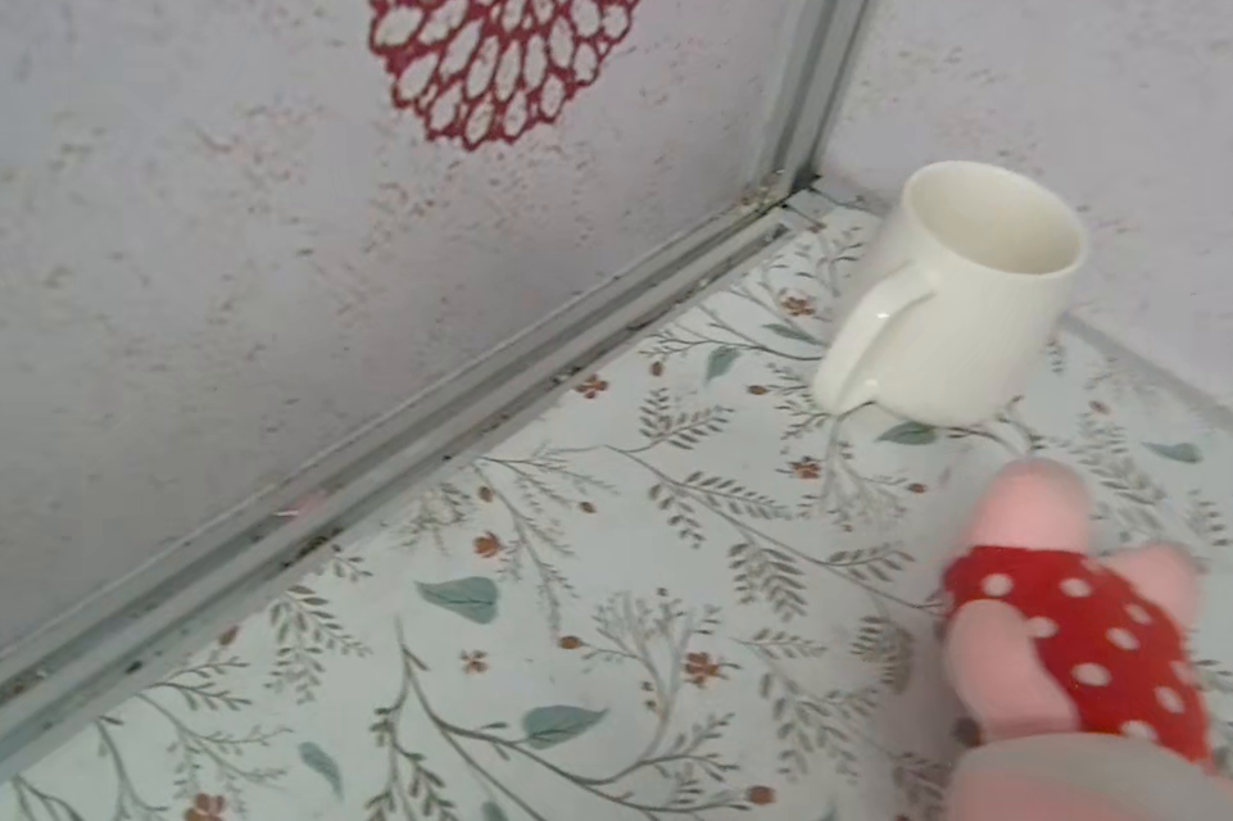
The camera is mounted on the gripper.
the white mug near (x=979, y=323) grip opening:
8.5 cm
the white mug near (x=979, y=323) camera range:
36.7 cm
